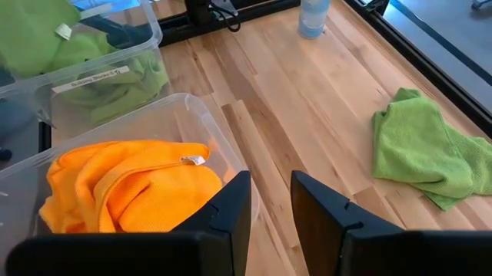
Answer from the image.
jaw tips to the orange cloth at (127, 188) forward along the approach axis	12.7 cm
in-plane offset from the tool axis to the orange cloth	13.9 cm left, then 8.4 cm down
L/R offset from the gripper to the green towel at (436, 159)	27.4 cm right
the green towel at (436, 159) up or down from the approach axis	down
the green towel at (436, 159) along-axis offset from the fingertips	25.1 cm
